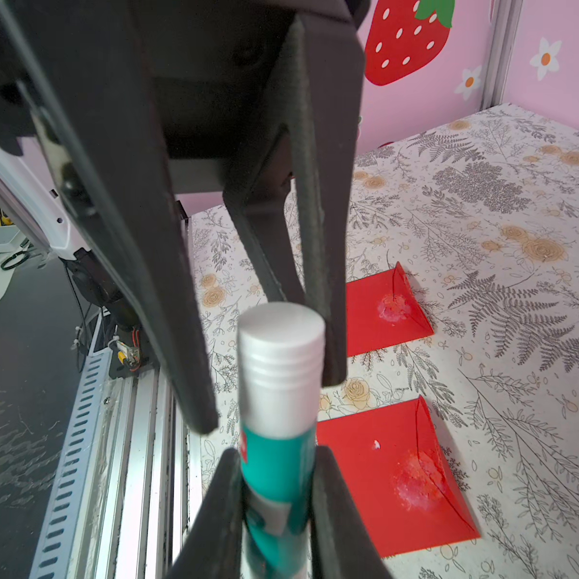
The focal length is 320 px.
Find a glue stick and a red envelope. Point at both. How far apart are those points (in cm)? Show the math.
Glue stick: at (282, 330), depth ~ 7.2 cm
Red envelope: at (397, 475), depth ~ 29.5 cm
Offset across the image ~ 18.8 cm
Depth offset = 29.5 - 7.2 = 22.3 cm
Straight-line distance = sqrt(offset across the image**2 + depth offset**2) = sqrt(18.8**2 + 22.3**2) = 29.2 cm
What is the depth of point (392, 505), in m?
0.28
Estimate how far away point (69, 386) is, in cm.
45.7
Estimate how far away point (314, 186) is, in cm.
7.1
